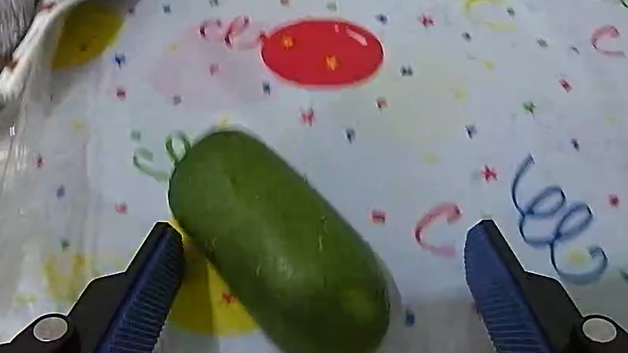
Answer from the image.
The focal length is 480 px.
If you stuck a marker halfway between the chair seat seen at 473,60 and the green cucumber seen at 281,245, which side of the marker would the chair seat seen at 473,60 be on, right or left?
right
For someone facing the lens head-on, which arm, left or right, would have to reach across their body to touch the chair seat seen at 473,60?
right
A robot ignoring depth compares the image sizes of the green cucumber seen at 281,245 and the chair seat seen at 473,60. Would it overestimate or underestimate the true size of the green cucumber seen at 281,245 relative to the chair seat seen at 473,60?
overestimate
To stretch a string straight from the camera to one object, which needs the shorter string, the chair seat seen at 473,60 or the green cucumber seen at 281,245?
the green cucumber
